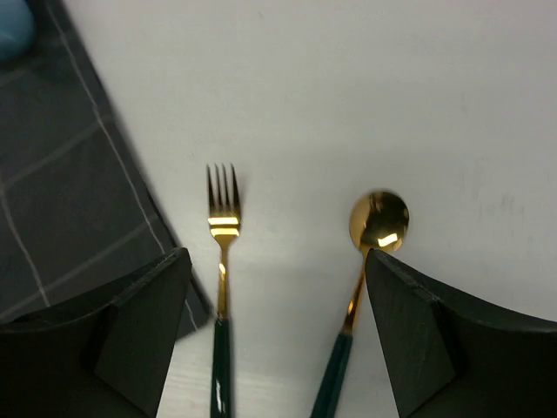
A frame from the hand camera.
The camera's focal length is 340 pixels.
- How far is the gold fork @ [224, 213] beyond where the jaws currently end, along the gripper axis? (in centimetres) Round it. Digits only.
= 8
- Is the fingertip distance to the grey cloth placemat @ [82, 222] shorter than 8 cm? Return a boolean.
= false
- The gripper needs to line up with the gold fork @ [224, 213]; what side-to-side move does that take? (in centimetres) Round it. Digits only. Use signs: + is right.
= -4
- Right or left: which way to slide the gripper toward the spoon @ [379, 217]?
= right
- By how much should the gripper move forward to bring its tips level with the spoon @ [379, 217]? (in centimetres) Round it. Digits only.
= 6
